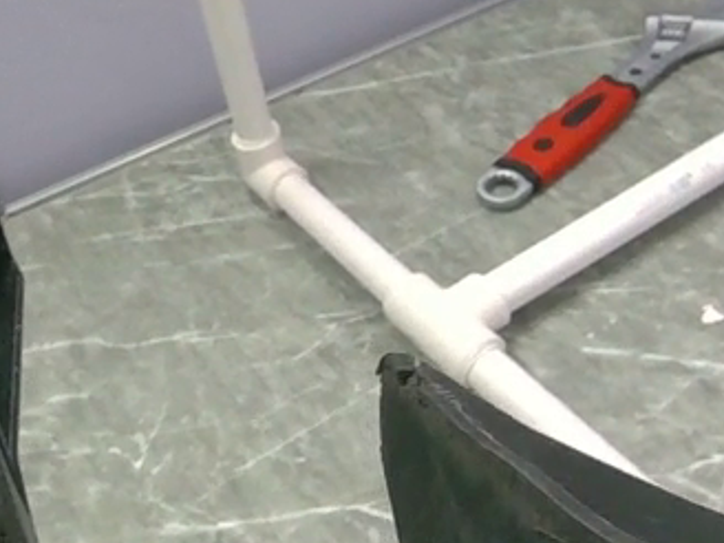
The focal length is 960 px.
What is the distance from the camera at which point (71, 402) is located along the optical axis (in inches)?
22.47

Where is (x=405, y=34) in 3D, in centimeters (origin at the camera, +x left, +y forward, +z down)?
(-3.3, 83.3, -20.1)

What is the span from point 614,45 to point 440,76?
122 mm

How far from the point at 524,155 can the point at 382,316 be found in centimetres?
14.6

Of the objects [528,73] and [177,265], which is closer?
[177,265]

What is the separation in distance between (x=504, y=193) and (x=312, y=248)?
125mm

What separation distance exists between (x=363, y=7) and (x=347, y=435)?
1.343ft

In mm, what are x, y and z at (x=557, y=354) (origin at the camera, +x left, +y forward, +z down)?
(-102, 553, 45)

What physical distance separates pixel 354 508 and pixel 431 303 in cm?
11.9

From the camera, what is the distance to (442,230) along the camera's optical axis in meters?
0.63

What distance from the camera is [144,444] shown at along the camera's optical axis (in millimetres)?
544

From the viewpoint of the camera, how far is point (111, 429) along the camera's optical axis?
1.813ft

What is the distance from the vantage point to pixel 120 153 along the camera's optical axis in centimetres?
78.0

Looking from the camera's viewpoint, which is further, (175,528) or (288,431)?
(288,431)

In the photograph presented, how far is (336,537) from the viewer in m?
0.49

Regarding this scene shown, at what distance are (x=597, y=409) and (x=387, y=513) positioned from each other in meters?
0.12

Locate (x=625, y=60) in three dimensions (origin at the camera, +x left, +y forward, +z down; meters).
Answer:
(-0.179, 0.718, -0.148)

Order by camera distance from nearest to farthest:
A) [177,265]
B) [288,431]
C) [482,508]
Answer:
[482,508] < [288,431] < [177,265]

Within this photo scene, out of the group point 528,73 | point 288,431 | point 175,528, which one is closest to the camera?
point 175,528

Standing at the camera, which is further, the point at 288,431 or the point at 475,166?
the point at 475,166

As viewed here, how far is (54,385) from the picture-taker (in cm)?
58.2

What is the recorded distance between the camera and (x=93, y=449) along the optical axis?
0.55 m

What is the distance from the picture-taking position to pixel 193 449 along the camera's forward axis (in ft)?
1.76
